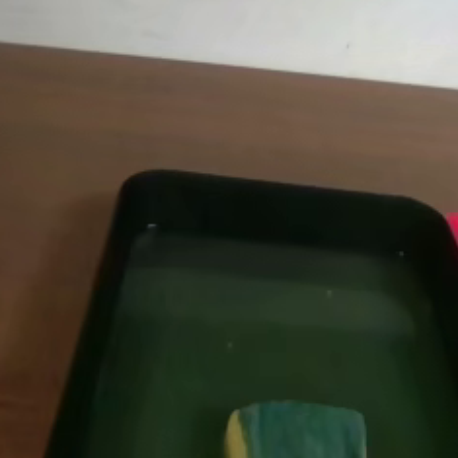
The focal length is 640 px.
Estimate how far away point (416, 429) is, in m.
0.285
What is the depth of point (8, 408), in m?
0.273
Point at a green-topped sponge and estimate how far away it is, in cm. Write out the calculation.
Position in the image: (295, 443)
Edges: (227, 447), (363, 447)
Size in pixels = 363 − 227 = 136 px
Physical size ≈ 5.3 cm
Depth = focal length × physical size / size in pixels = 640 × 5.3 / 136 = 24.9 cm
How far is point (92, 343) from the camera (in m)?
0.276
